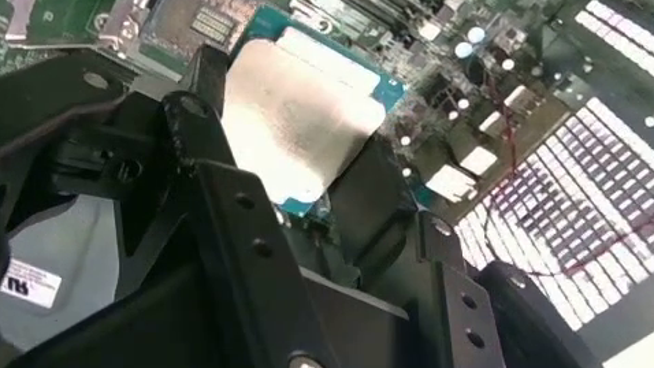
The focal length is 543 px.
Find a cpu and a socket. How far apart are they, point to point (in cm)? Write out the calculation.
Cpu: at (294, 124), depth ≈ 14.4 cm
Socket: at (203, 20), depth ≈ 26.8 cm
Gap in the image plane ≈ 6.6 cm
Depth gap = 26.8 - 14.4 = 12.4 cm
Total distance = √(gap in the image plane² + depth gap²) = √(6.6² + 12.4²) = 14.0 cm
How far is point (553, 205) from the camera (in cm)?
24.2
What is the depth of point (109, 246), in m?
0.25
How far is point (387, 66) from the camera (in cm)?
28.5
